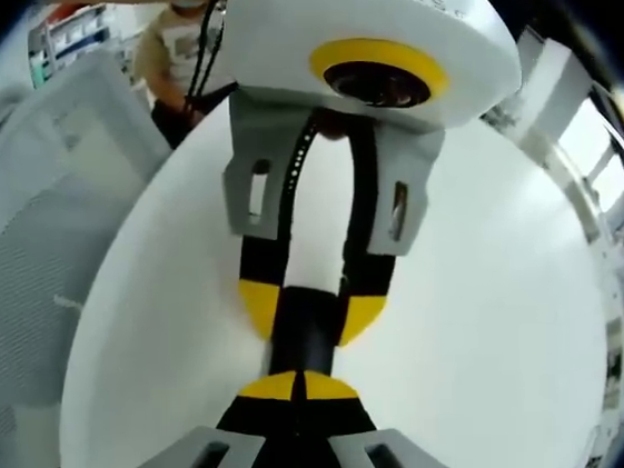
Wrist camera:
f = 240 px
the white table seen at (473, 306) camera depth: 17.6 cm.
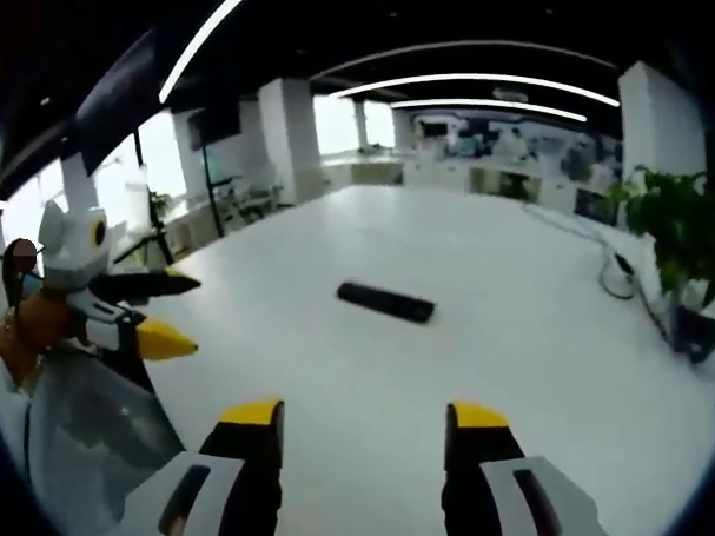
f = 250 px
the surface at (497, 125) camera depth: 361.8 cm.
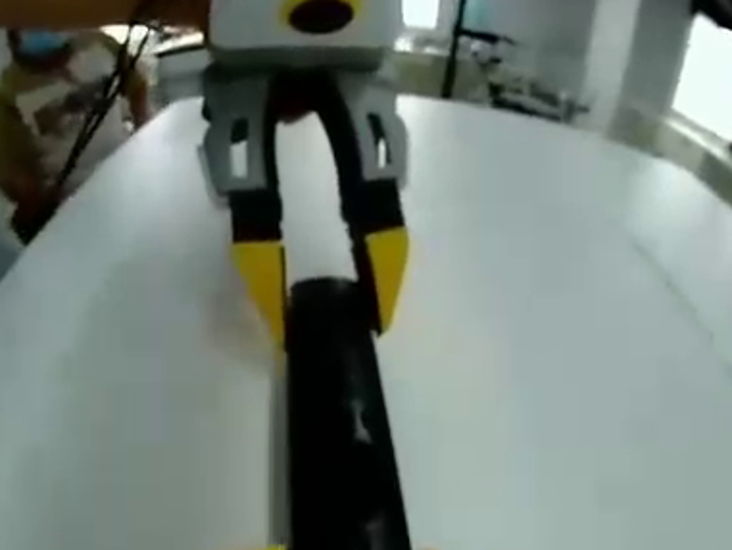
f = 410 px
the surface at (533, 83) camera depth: 253.9 cm.
